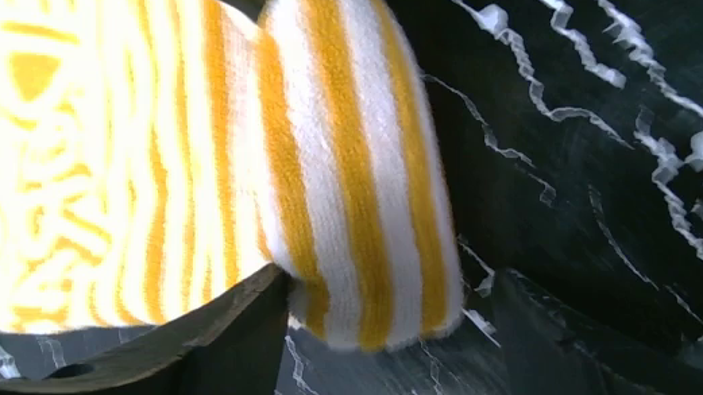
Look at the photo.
In this image, the striped towel located at x=165, y=144 sits on the gripper's left.
The along-axis distance from the fingertips to the striped towel located at x=165, y=144 works out to 66 mm.
